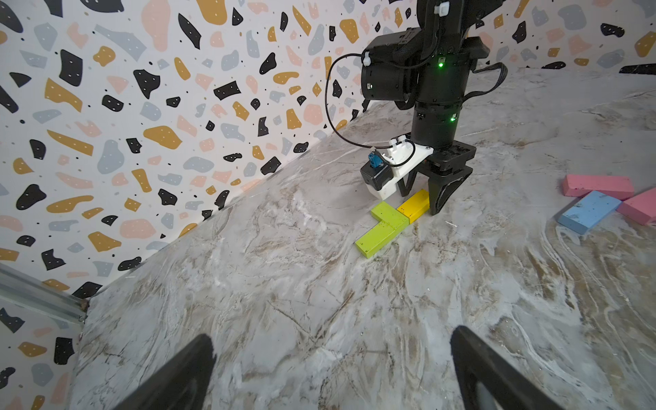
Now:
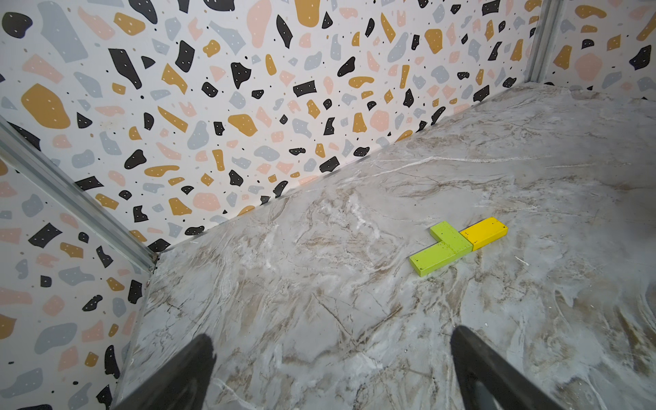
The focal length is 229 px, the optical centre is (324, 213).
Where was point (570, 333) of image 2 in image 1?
[494, 279]
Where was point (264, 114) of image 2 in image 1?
[186, 123]
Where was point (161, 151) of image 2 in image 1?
[64, 182]
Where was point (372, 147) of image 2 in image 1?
[310, 141]
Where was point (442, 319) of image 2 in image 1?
[391, 294]
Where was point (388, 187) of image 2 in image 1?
[330, 178]
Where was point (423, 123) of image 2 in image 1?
[355, 111]
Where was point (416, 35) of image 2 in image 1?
[331, 26]
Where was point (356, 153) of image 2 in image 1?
[295, 150]
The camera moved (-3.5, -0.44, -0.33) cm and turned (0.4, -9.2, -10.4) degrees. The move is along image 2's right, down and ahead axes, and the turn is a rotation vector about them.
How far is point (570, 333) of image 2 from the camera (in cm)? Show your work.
Match in image 1: (494, 279)
Lens distortion: small, but non-square pixels can throw off triangulation
Depth ≈ 25.5 cm
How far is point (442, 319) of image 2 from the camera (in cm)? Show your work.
Match in image 1: (391, 294)
Lens distortion: small
With the camera's turn undone = (391, 294) rotated by (-0.4, 9.2, 10.4) degrees = (416, 315)
Shift in x = 416 - 442 = -26 px
Pixels from centre = 416 - 324 = 92 px
Depth = (focal length · move right - pixels from centre · move ahead) / shift = (229 · (-3.5) - 92 · (-0.33)) / (-26) = (-801.5 - (-30.36)) / (-26) = -771.14 / (-26) = 29.7 cm
